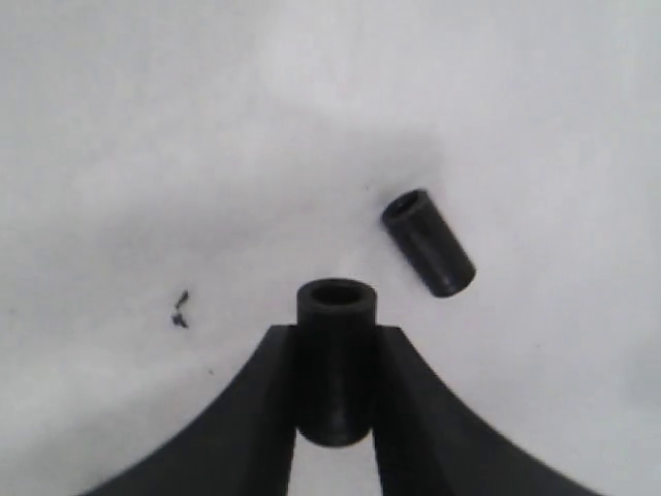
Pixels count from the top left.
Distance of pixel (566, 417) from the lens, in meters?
0.252 m.
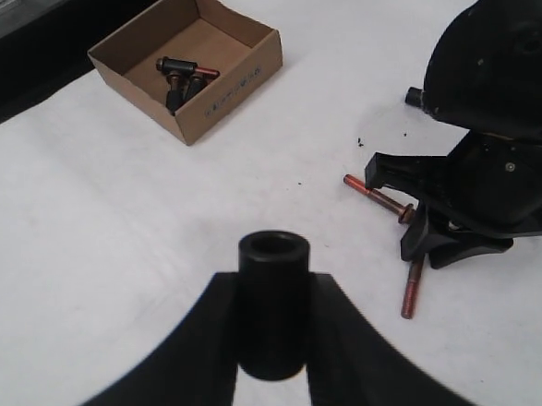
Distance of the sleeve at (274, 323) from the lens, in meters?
0.107 m.
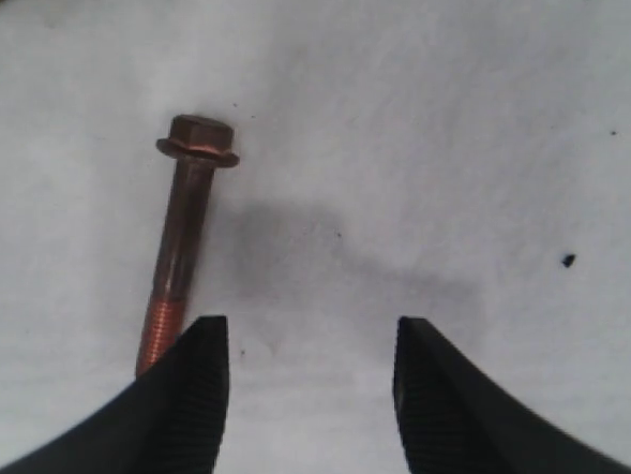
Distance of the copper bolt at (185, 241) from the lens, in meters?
0.137 m.
